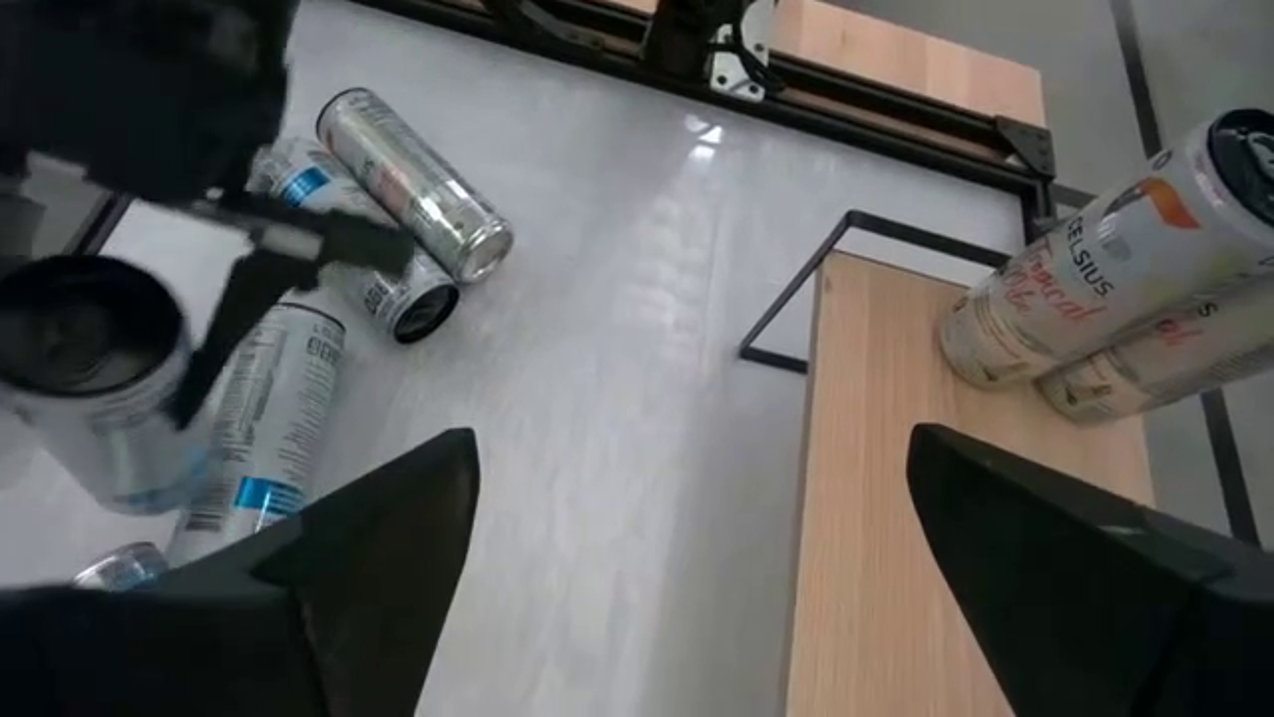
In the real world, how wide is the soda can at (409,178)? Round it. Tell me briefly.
Approximately 0.05 metres.

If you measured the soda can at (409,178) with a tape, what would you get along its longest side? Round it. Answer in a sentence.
I'd put the soda can at (409,178) at 0.17 metres.

